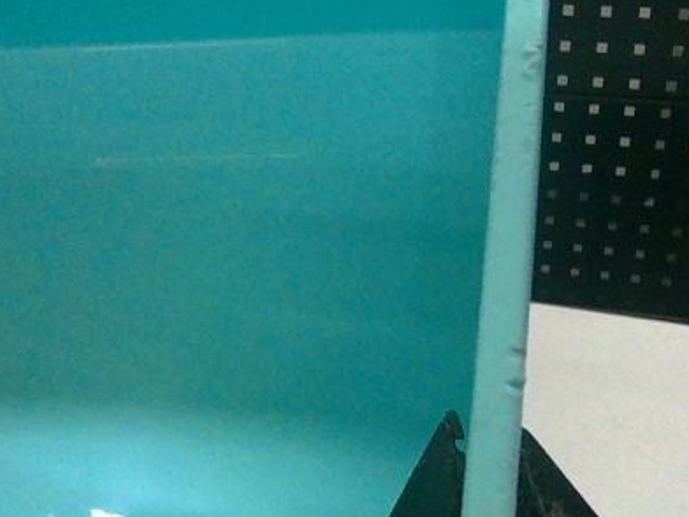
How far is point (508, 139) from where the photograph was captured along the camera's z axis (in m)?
0.065

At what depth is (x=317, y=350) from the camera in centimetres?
16.6

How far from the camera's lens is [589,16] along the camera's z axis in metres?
0.626

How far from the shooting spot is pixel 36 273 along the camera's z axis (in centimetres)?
19.9

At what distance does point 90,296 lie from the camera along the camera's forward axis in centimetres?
19.2

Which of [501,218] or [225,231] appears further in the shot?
[225,231]

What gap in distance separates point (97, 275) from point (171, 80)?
55mm

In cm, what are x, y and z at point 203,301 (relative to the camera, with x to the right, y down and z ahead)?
(-3.5, 1.1, 18.0)

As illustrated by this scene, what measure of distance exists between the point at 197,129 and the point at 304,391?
7.5cm

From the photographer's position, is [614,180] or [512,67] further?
[614,180]

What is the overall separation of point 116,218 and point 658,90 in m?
0.603

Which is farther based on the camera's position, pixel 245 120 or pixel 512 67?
pixel 245 120

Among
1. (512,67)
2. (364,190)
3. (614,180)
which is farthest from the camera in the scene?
(614,180)

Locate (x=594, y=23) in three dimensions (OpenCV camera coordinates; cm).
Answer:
(22.8, -21.5, 62.8)

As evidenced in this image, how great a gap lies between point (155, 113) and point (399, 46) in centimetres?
6.8

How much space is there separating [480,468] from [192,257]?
4.98 inches

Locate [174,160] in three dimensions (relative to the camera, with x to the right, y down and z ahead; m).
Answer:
(-0.043, -0.025, 0.190)

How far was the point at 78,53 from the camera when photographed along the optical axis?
0.207 meters

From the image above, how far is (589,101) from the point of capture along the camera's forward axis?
0.679 meters

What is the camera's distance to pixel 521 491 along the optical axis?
0.261 ft

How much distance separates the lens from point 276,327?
0.171m

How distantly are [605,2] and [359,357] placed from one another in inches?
22.33

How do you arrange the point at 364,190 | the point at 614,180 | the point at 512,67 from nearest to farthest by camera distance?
the point at 512,67
the point at 364,190
the point at 614,180
